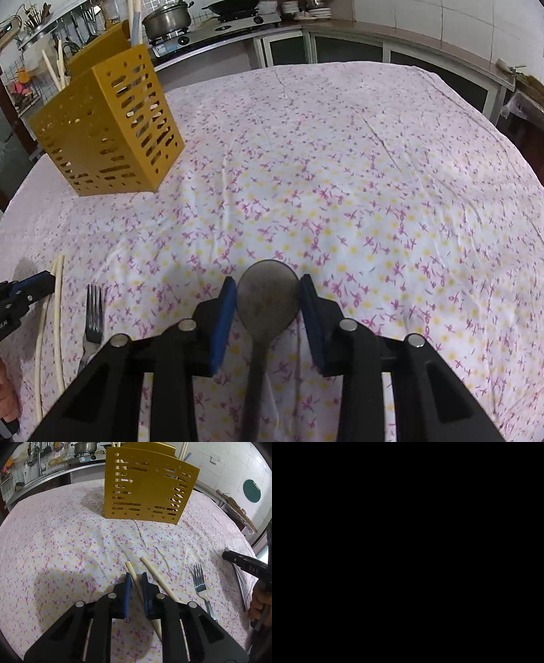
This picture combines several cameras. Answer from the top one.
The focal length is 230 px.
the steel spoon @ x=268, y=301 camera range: 111mm
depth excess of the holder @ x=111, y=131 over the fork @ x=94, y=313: 20mm
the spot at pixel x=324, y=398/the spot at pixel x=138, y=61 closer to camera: The spot at pixel x=324, y=398
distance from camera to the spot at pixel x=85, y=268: 155mm
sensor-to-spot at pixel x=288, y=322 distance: 110mm
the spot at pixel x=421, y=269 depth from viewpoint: 116mm
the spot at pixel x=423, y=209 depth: 139mm
